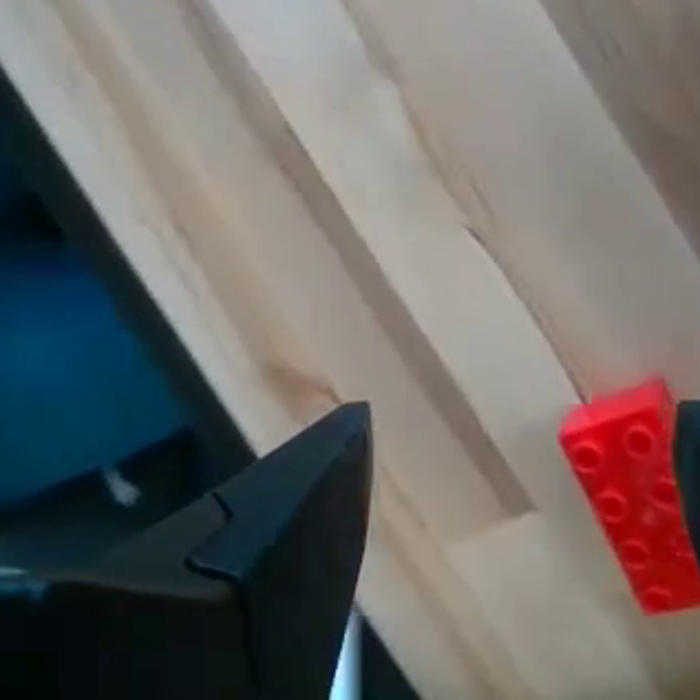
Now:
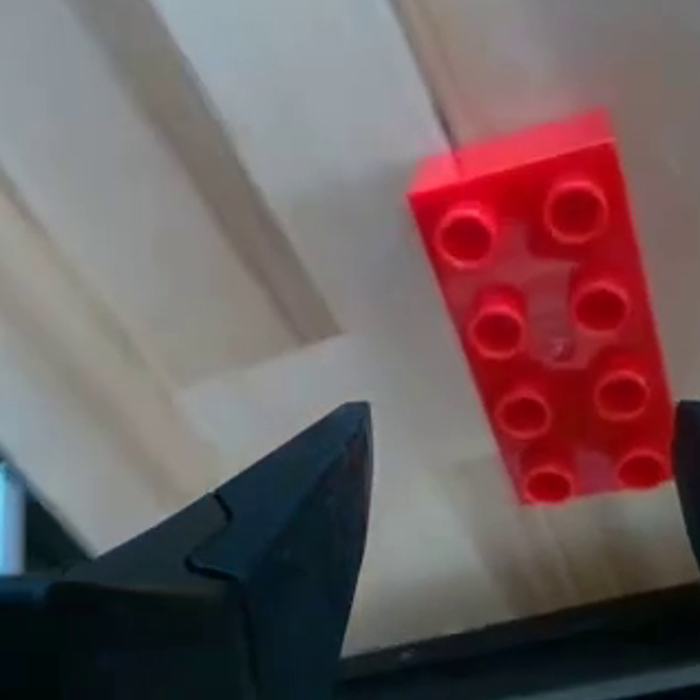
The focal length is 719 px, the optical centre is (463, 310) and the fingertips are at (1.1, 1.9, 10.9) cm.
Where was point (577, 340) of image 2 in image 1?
[656, 511]
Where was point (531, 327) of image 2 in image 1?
[629, 504]
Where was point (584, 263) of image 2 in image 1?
[650, 469]
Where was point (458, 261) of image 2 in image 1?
[585, 469]
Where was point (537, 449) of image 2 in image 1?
[645, 576]
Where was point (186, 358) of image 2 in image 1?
[450, 527]
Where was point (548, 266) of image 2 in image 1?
[634, 471]
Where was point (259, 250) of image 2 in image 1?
[487, 462]
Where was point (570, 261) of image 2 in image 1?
[644, 468]
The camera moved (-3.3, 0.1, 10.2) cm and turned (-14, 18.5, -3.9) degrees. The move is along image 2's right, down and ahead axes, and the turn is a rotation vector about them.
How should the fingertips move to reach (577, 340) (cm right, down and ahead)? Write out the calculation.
Match in image 1: (656, 511)
Lens distortion: small
Without the rotation = (656, 511) rotated by (14, -18.5, 3.9) degrees = (408, 330)
Shift in x = 408 - 577 = -169 px
Pixels from centre = 408 - 463 = -55 px
Depth = (focal length × move right - pixels from centre × move ahead) / shift = (719 × (-3.3) - (-55) × 10.2) / (-169) = (-2372.7 - (-561)) / (-169) = -1811.7 / (-169) = 10.7 cm
Right of the camera = (x - centre x) × depth / focal length = (577 - 463) × 10.7 / 719 = 1.7 cm
Down from the camera = (y - centre y) × depth / focal length = (340 - 310) × 10.7 / 719 = 0.4 cm
Offset = (right, down, depth) - fingertips = (1.7, 0.4, 10.7) - (1.1, 1.9, 10.9) = (0.6, -1.5, -0.2) cm
Would the fingertips close on that exact spot? maybe
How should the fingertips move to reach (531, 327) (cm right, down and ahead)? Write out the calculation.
Match in image 1: (629, 504)
Lens distortion: small
Without the rotation = (629, 504) rotated by (14, -18.5, 3.9) degrees = (384, 323)
Shift in x = 384 - 531 = -147 px
Pixels from centre = 384 - 463 = -79 px
Depth = (focal length × move right - pixels from centre × move ahead) / shift = (719 × (-3.3) - (-79) × 10.2) / (-147) = (-2372.7 - (-805.8)) / (-147) = -1566.9 / (-147) = 10.7 cm
Right of the camera = (x - centre x) × depth / focal length = (531 - 463) × 10.7 / 719 = 1.0 cm
Down from the camera = (y - centre y) × depth / focal length = (327 - 310) × 10.7 / 719 = 0.3 cm
Offset = (right, down, depth) - fingertips = (1.0, 0.3, 10.7) - (1.1, 1.9, 10.9) = (-0.1, -1.6, -0.2) cm
Would the fingertips close on that exact spot? maybe
